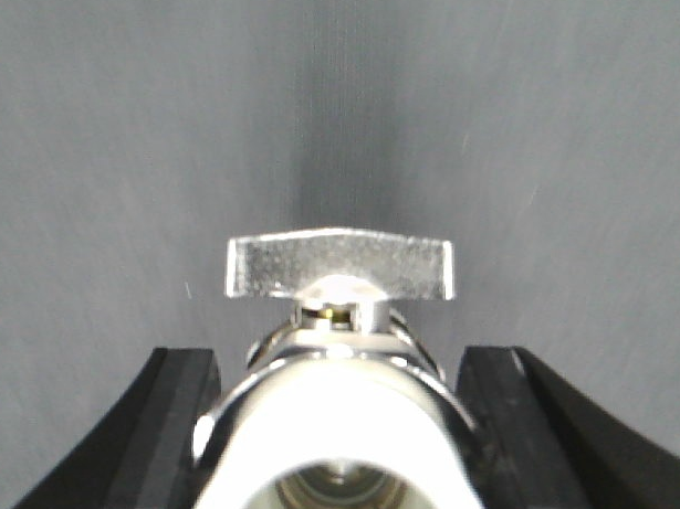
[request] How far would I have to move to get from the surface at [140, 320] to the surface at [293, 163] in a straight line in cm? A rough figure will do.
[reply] It comes to 11 centimeters.
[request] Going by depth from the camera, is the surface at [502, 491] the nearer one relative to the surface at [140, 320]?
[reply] Yes
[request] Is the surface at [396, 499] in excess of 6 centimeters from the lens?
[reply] Yes
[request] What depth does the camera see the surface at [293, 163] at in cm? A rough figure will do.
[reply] About 30 centimeters from the camera.
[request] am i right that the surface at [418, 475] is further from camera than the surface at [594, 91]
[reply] No
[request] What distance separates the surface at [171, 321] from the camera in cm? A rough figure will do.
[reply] It's 28 centimeters away.
